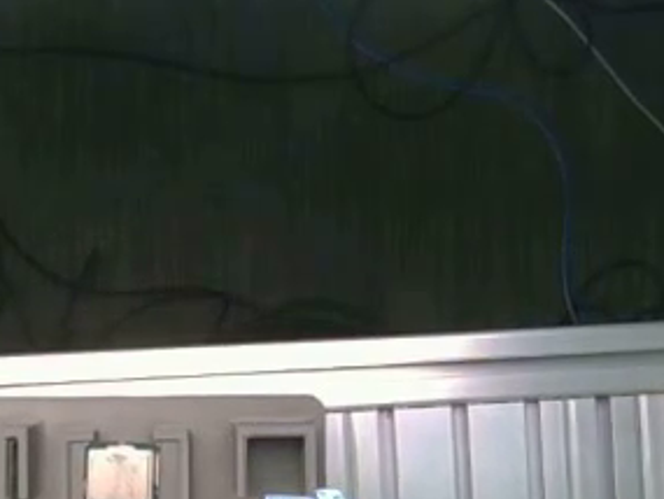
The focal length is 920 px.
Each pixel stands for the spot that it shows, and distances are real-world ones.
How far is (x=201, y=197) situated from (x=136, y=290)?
0.536ft

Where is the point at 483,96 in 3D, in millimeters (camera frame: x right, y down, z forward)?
(222, -222, 1405)

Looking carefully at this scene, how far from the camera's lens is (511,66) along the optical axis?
1416mm

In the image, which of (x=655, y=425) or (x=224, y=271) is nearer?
(x=655, y=425)

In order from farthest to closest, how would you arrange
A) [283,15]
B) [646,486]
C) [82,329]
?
[283,15]
[82,329]
[646,486]

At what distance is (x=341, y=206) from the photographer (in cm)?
135.4

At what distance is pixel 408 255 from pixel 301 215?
0.543ft

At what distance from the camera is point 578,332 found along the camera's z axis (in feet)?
1.661

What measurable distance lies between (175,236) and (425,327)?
0.382 metres

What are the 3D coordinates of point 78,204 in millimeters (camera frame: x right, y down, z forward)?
(-363, -64, 1309)

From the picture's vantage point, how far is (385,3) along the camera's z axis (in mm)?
1404

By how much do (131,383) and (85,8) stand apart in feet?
3.289

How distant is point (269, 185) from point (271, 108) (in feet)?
0.372

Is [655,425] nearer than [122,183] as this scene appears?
Yes

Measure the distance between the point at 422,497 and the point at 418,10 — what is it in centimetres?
104.6

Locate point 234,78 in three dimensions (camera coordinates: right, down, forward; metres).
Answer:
(-0.144, -0.246, 1.363)

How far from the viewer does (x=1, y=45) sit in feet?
4.352

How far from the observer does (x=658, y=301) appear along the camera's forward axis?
138.9 cm

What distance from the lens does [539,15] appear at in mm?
1430

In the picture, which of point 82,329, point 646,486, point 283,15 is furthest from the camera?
point 283,15

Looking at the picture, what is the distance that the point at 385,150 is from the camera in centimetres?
137.5

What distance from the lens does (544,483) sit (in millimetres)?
493
